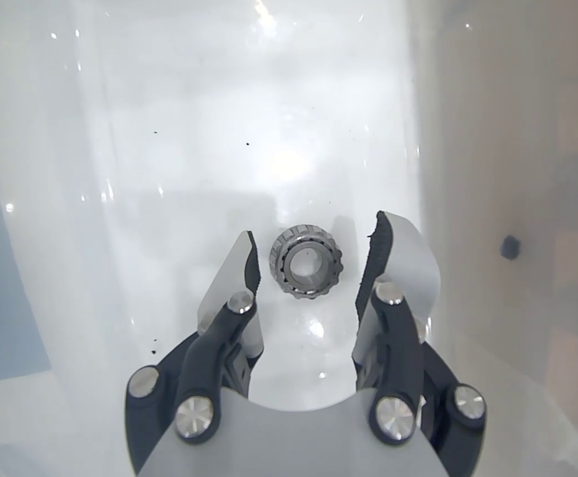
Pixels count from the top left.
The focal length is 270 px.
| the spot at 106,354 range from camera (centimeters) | 14.9 |
